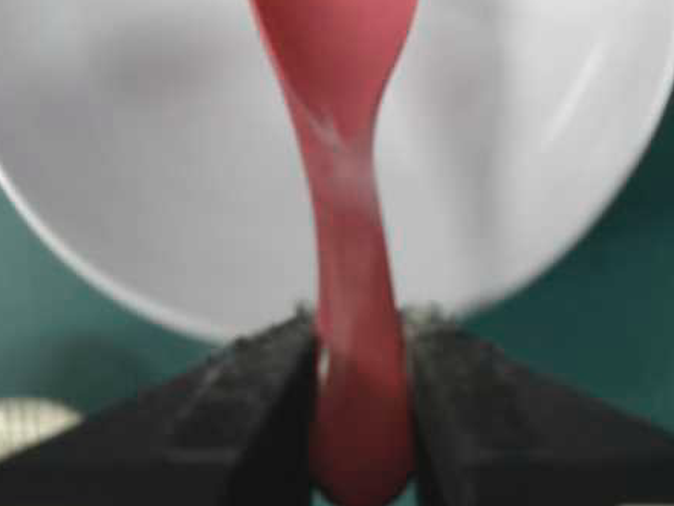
**Question:** Point to a bowl, then give the depth in mm.
**Answer:** [535, 92], 246 mm

**Question:** Locate the spoon with one point.
**Answer:** [353, 246]

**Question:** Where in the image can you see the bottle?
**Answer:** not visible

